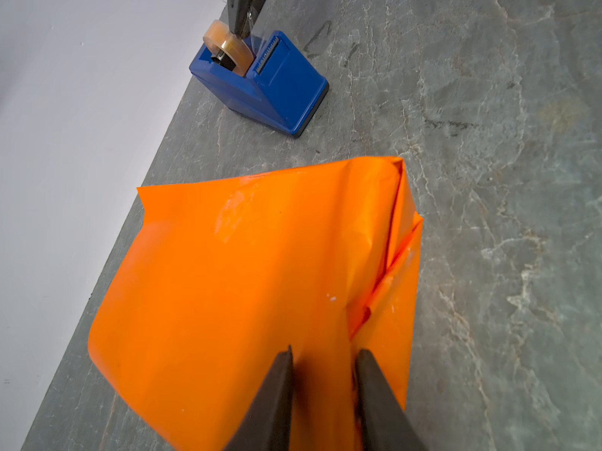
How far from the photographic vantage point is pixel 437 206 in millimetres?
157

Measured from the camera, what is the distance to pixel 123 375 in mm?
166

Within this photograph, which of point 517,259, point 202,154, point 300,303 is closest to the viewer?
point 300,303

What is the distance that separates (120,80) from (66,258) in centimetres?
27.5

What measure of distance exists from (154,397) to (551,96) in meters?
0.273

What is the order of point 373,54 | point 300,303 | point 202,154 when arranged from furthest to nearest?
point 202,154 → point 373,54 → point 300,303

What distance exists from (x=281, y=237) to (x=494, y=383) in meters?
0.123

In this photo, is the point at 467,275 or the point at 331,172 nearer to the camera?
the point at 331,172

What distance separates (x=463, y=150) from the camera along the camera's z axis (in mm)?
158

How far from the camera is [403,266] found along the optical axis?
0.101 m

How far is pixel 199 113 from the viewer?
41.0 centimetres

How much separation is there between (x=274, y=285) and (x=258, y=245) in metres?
0.024

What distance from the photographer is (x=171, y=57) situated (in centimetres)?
48.0

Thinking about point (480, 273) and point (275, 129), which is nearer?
point (480, 273)

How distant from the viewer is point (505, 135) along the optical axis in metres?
0.146

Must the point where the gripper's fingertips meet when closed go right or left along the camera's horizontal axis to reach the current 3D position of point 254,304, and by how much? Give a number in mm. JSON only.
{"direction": "left", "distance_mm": 27}

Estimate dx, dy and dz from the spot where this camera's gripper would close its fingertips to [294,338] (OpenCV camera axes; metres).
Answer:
(-0.008, -0.009, 0.005)

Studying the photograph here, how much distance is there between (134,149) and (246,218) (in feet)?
1.366

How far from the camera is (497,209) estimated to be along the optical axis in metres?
0.137

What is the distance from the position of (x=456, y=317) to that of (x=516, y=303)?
0.029 metres

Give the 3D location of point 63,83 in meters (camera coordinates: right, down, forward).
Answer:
(-0.342, -0.192, 0.391)

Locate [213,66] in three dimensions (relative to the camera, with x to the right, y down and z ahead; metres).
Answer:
(-0.087, -0.150, 0.261)

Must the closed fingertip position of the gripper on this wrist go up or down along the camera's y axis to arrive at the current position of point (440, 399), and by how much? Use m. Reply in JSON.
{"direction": "down", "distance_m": 0.035}

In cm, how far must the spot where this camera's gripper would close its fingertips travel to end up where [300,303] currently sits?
2.3

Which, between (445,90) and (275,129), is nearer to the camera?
(445,90)

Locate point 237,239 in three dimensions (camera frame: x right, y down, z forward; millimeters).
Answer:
(-34, 7, 143)

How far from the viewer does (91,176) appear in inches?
16.60
